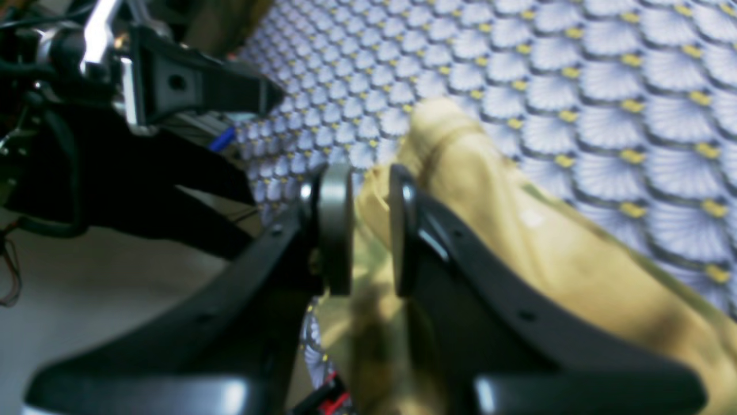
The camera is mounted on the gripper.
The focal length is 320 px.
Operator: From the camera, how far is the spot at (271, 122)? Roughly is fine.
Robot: About 35 cm
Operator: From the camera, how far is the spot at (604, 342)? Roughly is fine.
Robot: About 5 cm
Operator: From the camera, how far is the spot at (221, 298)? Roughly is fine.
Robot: About 6 cm
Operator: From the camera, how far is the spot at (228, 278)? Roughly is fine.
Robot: About 7 cm
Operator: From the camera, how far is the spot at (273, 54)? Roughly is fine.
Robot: About 40 cm
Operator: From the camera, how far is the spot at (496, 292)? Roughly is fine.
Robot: About 6 cm
